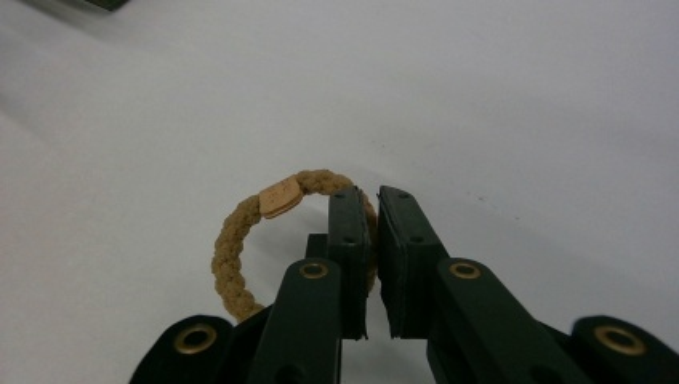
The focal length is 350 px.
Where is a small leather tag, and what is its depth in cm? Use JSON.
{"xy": [281, 196], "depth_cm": 9.9}
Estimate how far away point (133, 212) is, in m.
0.156
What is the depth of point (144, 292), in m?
0.137
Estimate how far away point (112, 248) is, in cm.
14.8
